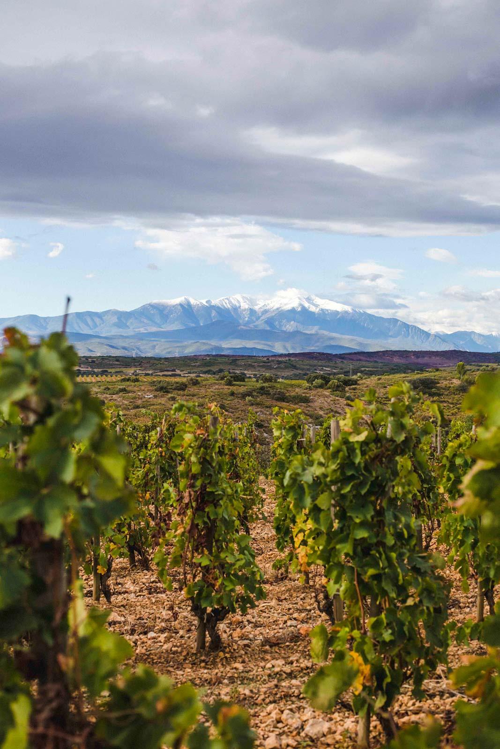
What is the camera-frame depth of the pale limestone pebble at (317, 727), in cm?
462.5
